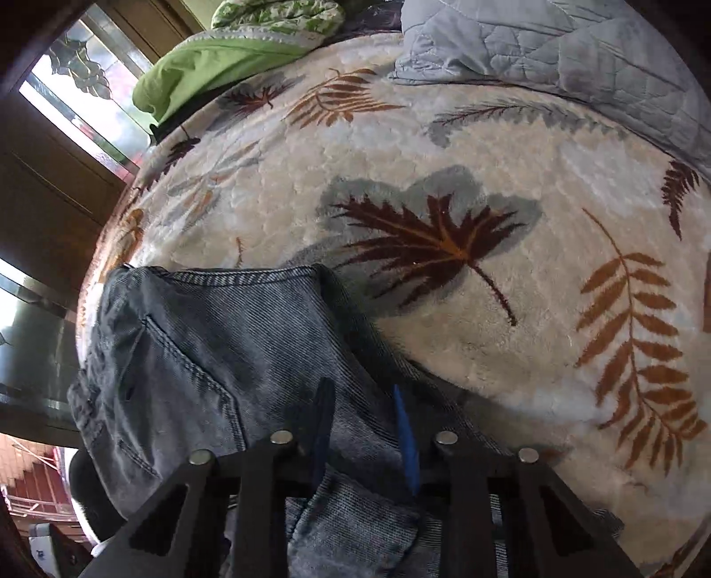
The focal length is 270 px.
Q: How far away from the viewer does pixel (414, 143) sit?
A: About 18.6 cm
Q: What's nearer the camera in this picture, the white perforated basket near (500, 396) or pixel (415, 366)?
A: Not visible
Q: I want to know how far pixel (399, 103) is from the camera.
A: About 21.1 cm
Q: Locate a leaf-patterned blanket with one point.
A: (445, 178)
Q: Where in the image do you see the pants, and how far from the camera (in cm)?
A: (200, 356), 13.9 cm
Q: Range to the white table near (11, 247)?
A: Not in this picture
